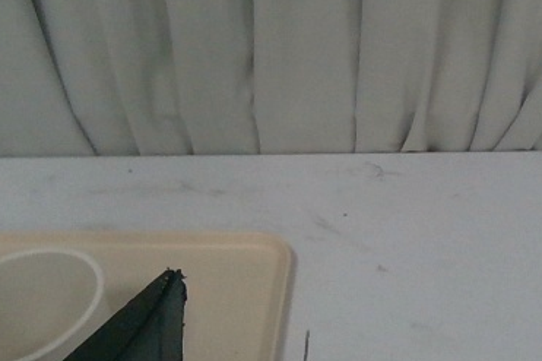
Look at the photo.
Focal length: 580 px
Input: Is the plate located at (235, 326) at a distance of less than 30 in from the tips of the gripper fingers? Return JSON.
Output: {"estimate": true}
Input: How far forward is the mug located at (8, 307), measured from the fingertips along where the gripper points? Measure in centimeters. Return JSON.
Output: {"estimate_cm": 19.3}
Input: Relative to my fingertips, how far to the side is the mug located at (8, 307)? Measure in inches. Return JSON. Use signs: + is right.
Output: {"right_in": -9.1}
